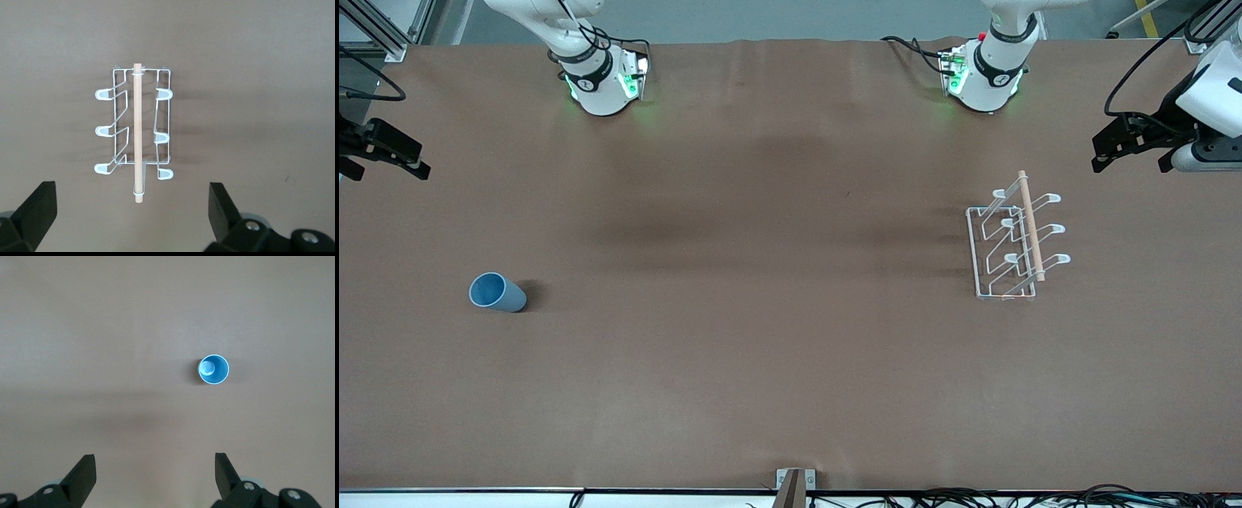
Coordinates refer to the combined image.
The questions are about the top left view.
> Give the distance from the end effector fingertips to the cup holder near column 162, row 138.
30.4 cm, roughly.
